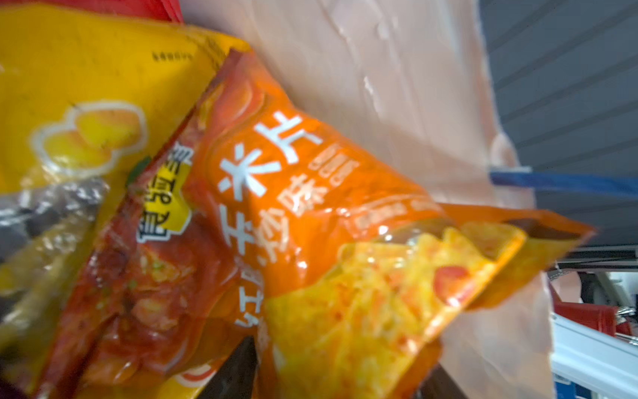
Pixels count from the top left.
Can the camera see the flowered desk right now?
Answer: Nope.
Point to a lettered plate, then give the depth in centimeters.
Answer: I can't answer that: there isn't a lettered plate in the photo.
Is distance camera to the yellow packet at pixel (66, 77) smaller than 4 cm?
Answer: Nope.
